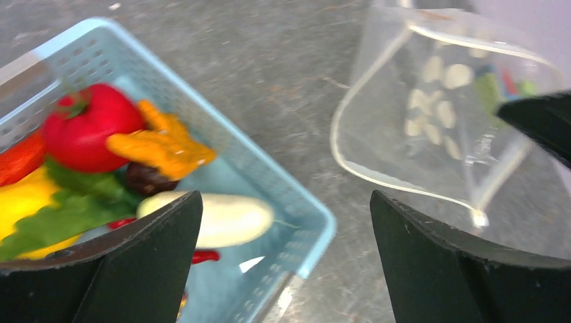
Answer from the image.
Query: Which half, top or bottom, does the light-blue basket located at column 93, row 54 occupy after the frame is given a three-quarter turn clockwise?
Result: bottom
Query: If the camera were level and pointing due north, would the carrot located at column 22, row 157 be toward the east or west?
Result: west
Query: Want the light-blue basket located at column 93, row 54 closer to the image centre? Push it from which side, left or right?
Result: left
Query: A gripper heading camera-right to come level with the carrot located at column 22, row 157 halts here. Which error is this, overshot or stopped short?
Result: overshot
